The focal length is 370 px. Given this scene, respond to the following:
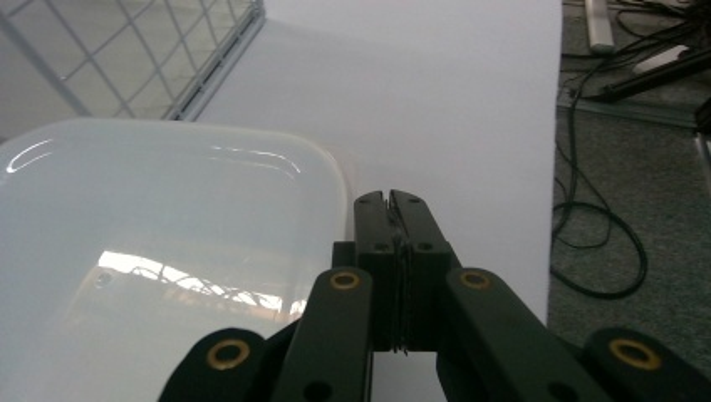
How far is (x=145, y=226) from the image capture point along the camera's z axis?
6.97 inches

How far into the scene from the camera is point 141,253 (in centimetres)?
17.0

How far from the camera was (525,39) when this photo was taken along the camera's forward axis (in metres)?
0.249

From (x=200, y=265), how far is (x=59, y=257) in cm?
7.0

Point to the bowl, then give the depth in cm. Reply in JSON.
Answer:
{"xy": [168, 252], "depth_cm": 17.0}

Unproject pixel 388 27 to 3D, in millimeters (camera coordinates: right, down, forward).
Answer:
(24, -124, 260)

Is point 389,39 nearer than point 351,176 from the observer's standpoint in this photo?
No

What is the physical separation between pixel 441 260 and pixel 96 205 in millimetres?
183

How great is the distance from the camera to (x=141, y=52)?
0.229 m

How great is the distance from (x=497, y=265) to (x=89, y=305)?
180 mm

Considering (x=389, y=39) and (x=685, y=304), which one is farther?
(x=685, y=304)

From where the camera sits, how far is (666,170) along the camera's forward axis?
3.336 feet

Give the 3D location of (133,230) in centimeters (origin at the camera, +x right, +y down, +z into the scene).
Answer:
(-10.8, 1.5, 17.7)

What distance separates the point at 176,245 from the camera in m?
0.171

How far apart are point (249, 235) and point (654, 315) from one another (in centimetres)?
97.7

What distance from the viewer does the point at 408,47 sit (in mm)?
247

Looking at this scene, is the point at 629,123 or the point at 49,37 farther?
the point at 629,123

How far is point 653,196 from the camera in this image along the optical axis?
0.968 metres
